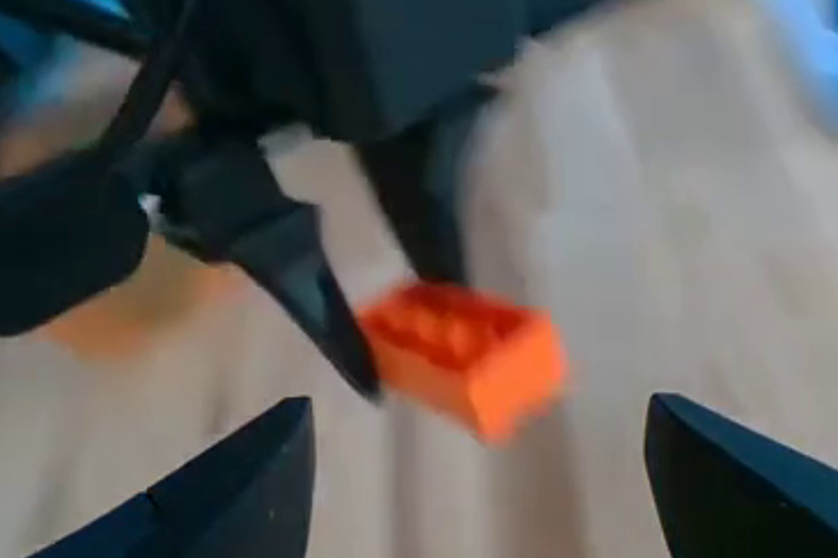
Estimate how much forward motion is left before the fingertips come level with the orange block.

I'd say 3.9 inches.

